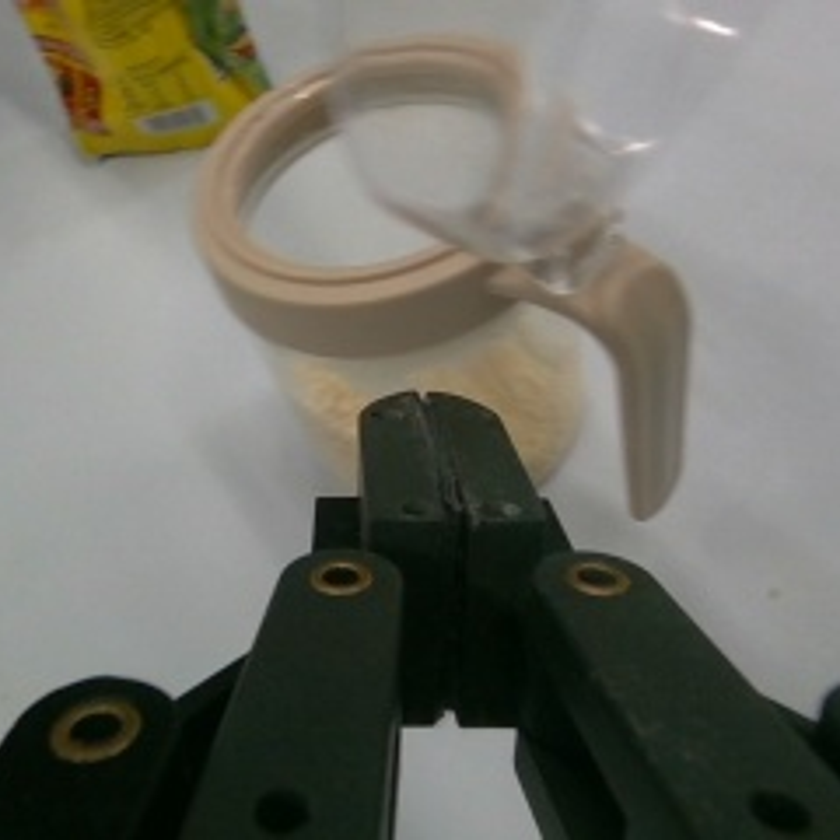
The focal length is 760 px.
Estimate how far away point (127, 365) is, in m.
0.272
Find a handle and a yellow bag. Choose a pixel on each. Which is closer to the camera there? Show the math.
Handle: at (628, 306), depth ≈ 12.2 cm
Yellow bag: at (148, 61), depth ≈ 29.1 cm
Depths: 12.2 < 29.1
Answer: handle
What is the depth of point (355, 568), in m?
0.075
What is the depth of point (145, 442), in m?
0.250
